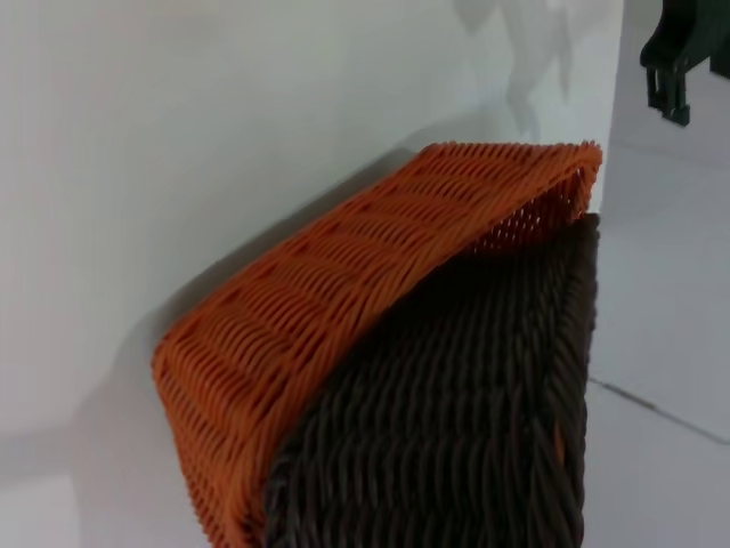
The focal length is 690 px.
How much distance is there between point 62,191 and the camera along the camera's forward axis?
0.294m

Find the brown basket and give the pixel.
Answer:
[456,434]

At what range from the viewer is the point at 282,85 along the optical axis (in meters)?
0.366

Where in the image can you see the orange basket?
[331,308]

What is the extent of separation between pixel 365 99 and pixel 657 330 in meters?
0.384

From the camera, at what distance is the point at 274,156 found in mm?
374

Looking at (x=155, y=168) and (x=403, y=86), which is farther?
(x=403, y=86)

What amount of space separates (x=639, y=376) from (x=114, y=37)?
50.7 cm

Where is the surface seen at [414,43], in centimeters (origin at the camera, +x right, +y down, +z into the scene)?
(2.6, -14.5, 43.3)

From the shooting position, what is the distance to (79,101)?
289 millimetres

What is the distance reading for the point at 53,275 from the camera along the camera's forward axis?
0.982 feet

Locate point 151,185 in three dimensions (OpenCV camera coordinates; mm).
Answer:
(-103, -42, 323)

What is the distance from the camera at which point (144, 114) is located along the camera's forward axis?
0.312m

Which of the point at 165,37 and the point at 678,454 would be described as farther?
the point at 678,454

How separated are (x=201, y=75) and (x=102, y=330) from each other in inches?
5.05

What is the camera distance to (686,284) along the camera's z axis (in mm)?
672

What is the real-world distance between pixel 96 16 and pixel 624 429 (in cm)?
49.7

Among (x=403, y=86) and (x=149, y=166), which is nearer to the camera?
(x=149, y=166)

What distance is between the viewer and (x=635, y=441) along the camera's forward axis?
0.571 m
